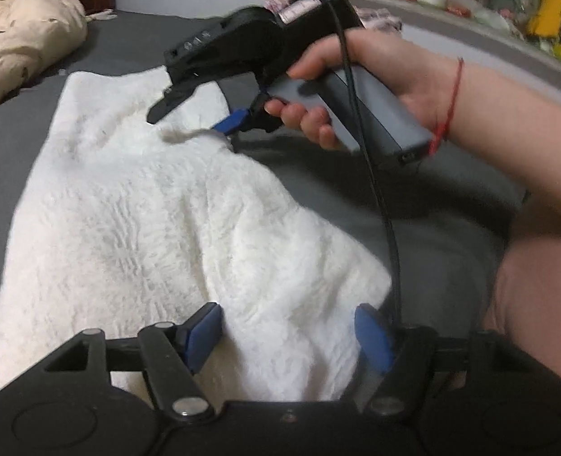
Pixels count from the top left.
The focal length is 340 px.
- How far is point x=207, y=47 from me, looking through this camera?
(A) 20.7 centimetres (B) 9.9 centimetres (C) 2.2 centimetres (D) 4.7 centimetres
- (A) 20.7 centimetres
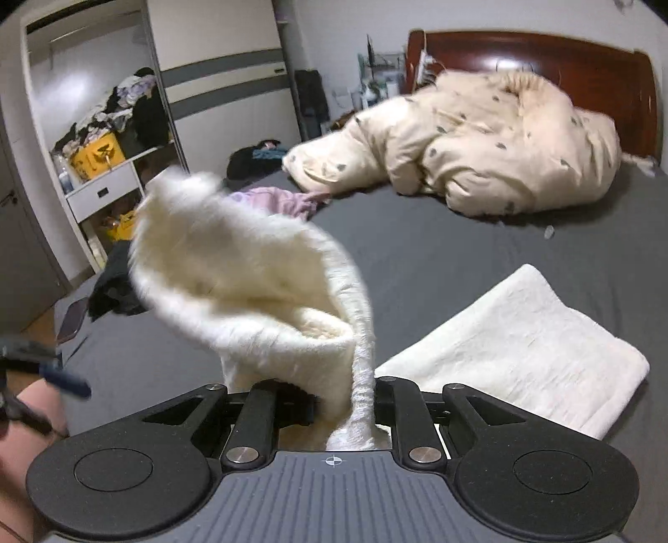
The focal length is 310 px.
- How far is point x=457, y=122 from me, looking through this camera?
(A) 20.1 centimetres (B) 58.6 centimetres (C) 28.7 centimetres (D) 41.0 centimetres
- (B) 58.6 centimetres
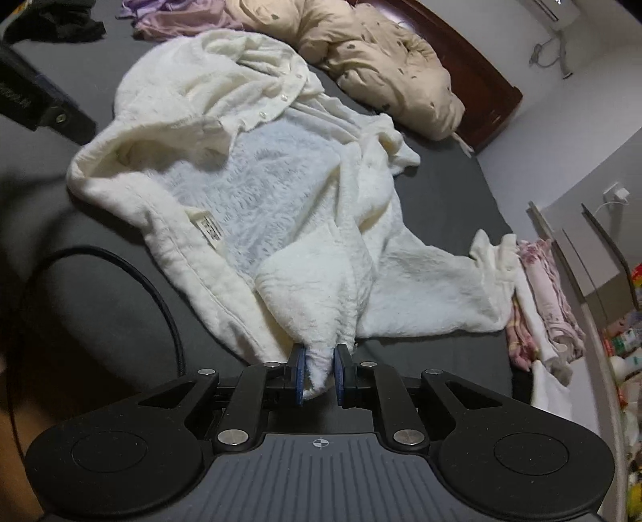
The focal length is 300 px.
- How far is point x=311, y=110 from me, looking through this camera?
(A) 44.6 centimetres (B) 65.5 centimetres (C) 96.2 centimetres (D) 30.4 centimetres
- (A) 44.6 centimetres
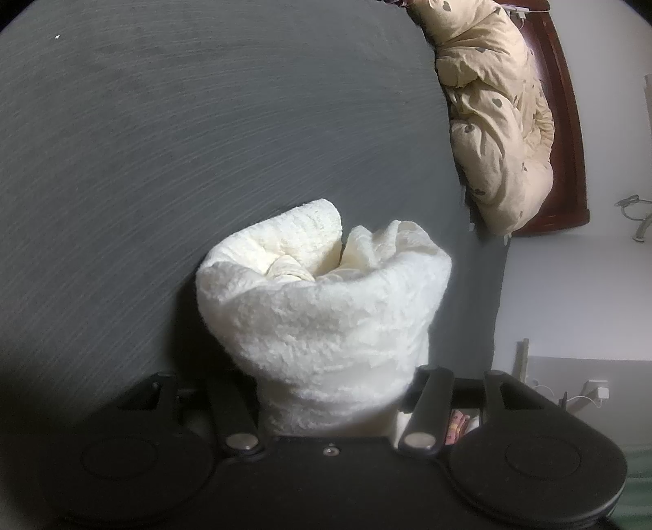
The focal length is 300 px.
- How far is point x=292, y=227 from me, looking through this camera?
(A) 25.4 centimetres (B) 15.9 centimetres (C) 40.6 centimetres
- (B) 15.9 centimetres
